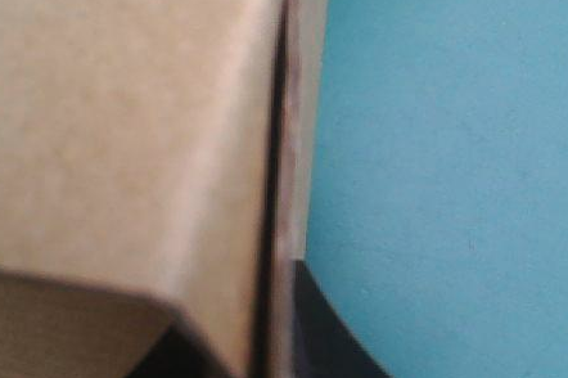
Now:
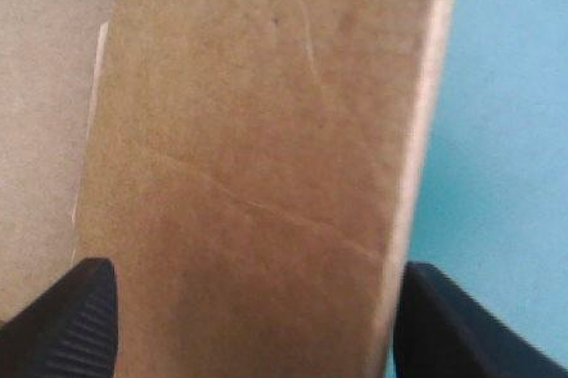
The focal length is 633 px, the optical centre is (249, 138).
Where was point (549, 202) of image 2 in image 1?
[406, 177]
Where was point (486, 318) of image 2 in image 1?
on the gripper
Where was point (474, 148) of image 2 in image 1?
[346, 150]
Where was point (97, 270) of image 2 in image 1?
on the gripper
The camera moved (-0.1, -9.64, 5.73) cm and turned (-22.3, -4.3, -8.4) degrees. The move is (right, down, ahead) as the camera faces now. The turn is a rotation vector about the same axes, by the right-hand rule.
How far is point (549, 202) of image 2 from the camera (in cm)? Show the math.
Same point in image 1: (406, 177)
Lens distortion: small
Without the rotation = (406, 177) rotated by (22.3, 4.3, 8.4) degrees = (478, -50)
Disparity in y = -50 - 202 = -252 px
Pixels from centre = -50 - 138 = -188 px
Depth = (focal length * move down - pixels from centre * move ahead) / disparity = (633 * (-9.64) - (-188) * 5.73) / (-252) = (-6102.12 - (-1077.24)) / (-252) = -5024.88 / (-252) = 19.9 cm
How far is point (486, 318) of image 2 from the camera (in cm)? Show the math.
Same point in image 1: it moves with the camera, so can't triangulate
Estimated depth ≈ 9.7 cm
